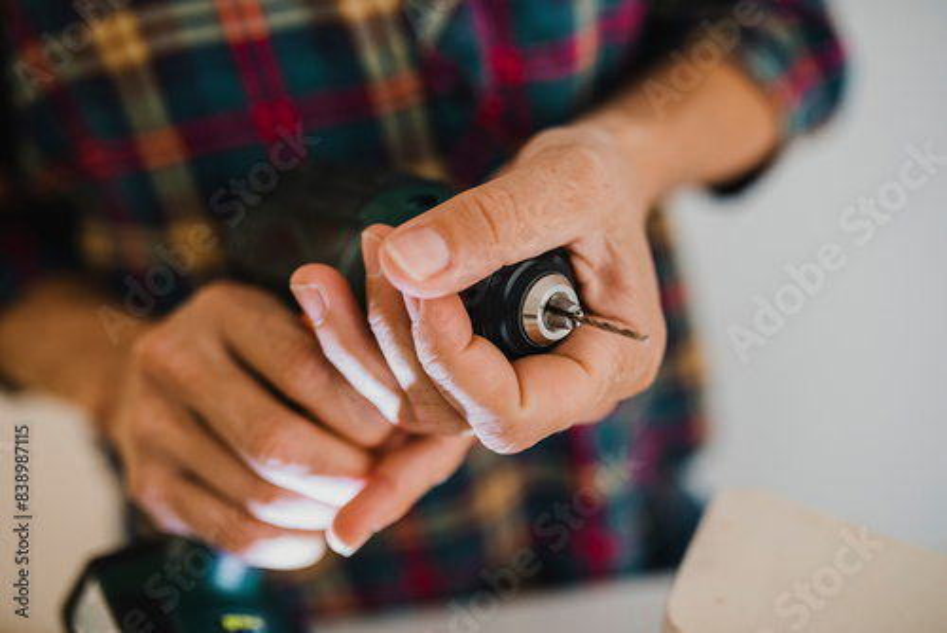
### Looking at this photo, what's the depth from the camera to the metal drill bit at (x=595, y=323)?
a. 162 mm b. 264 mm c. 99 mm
b

